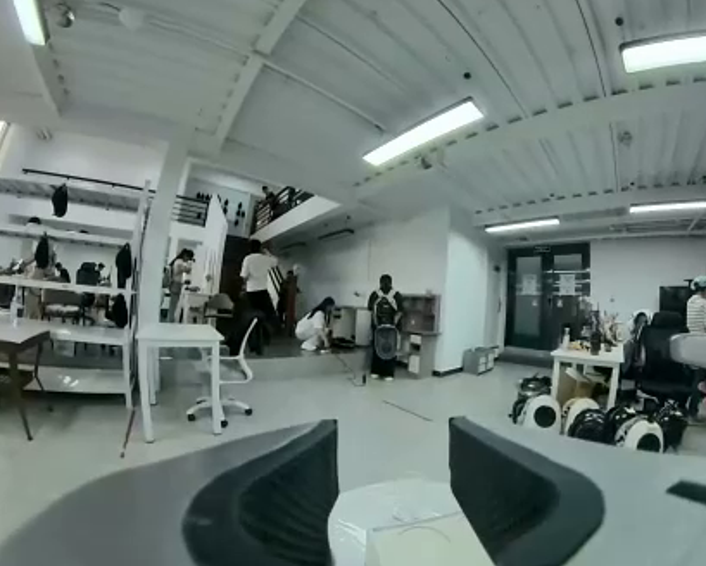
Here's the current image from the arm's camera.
<question>How do pixel (230,118) and pixel (479,94) compare, which is closer to the camera?
1) pixel (479,94) 2) pixel (230,118)</question>
<answer>1</answer>
<question>How do pixel (163,199) and pixel (394,209) compare, which is closer to the camera?
1) pixel (163,199) 2) pixel (394,209)</question>
<answer>1</answer>
<question>How do pixel (582,156) and pixel (532,259) compare, which is closer to the camera?
1) pixel (582,156) 2) pixel (532,259)</question>
<answer>1</answer>
<question>Say whether pixel (503,396) is located less than 170 centimeters from the camera that shot this.
1) No 2) Yes</question>
<answer>1</answer>
<question>Please determine how far apart pixel (582,156) and pixel (479,94) are.
1) 83 centimeters 2) 302 centimeters 3) 159 centimeters 4) 577 centimeters</question>
<answer>3</answer>
<question>Checking: how far is pixel (394,209) from pixel (230,118)?
1) 210 centimeters 2) 311 centimeters 3) 142 centimeters 4) 96 centimeters</question>
<answer>2</answer>
